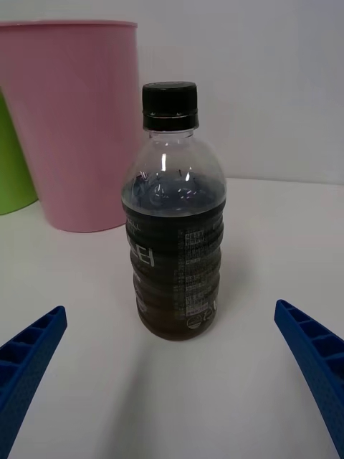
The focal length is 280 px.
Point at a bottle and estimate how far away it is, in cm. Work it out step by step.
Pixel: (173, 201)
Edge pixels: (123, 207), (221, 213)
Span in the image = √((221 − 123)² + (213 − 207)²) = 98 px
Actual span ≈ 6.1 cm
Depth = focal length × actual span / span in the image = 280 × 6.1 / 98 = 17.4 cm
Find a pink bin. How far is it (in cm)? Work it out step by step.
Pixel: (74, 109)
Edge pixels: (66, 22), (76, 231)
Span in the image = √((76 − 66)² + (231 − 22)²) = 209 px
Actual span ≈ 22.2 cm
Depth = focal length × actual span / span in the image = 280 × 22.2 / 209 = 29.7 cm
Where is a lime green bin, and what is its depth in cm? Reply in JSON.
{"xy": [16, 183], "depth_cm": 40.9}
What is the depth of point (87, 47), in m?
0.255
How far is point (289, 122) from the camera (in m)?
0.430
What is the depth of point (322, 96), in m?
0.402
